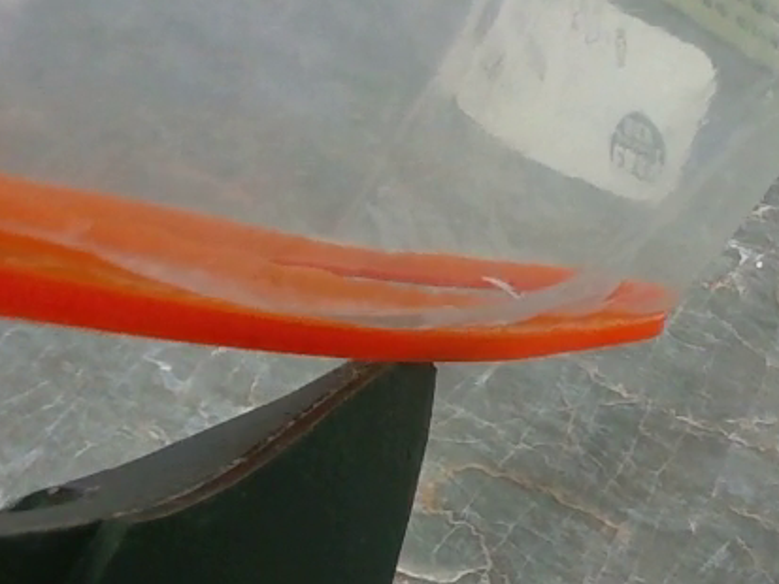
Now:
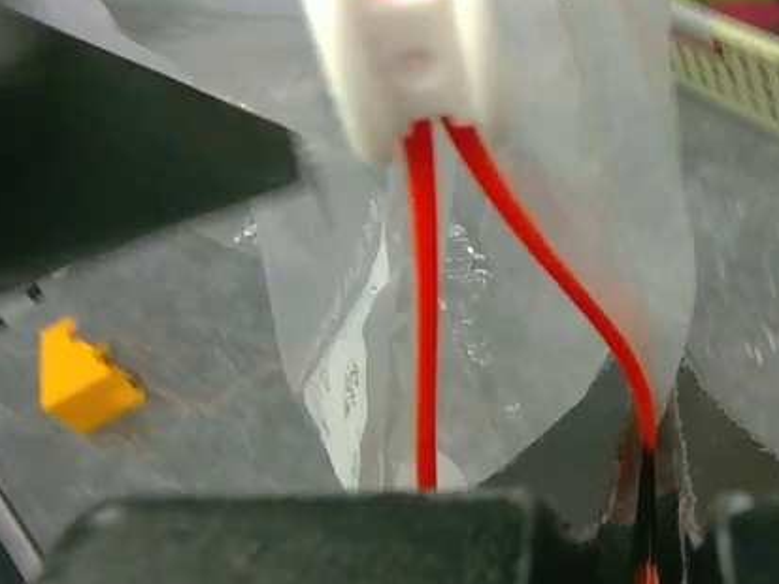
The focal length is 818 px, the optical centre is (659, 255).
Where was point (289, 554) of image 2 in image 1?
on the gripper
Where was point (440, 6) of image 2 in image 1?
moved
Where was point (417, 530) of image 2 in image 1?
on the gripper
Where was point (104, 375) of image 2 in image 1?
out of view
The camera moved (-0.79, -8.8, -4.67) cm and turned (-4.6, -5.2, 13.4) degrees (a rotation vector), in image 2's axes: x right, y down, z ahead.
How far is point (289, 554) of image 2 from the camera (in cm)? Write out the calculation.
Same point in image 1: it moves with the camera, so can't triangulate
Estimated depth ≈ 3.2 cm
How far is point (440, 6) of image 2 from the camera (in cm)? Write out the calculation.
Same point in image 1: it moved, so can't triangulate
Estimated depth ≈ 6.4 cm
